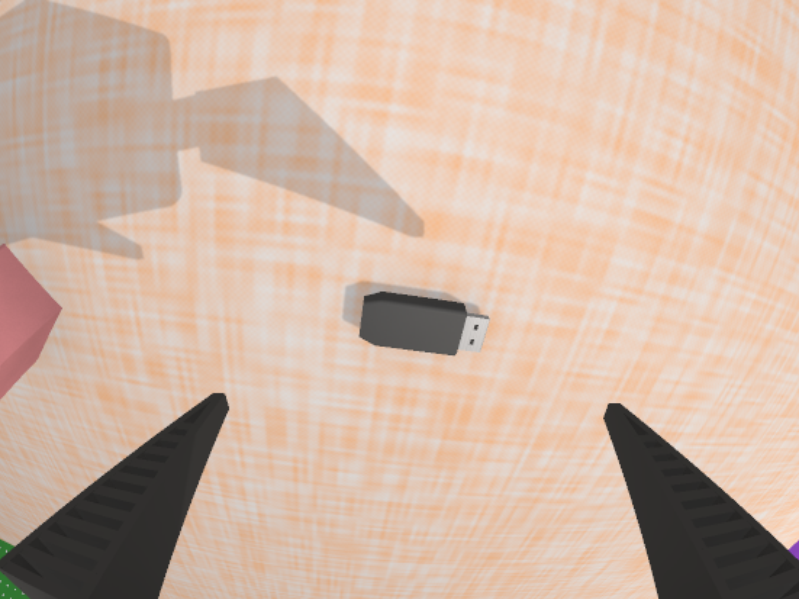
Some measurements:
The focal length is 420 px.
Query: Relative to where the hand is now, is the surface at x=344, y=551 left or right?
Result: left
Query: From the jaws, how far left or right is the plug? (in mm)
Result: 1 right
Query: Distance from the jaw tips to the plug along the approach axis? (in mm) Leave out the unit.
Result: 47
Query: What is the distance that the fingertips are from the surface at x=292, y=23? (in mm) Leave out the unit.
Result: 118
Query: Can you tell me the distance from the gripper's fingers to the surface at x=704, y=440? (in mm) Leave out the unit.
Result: 196
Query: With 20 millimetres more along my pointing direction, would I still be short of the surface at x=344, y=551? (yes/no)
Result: Yes.
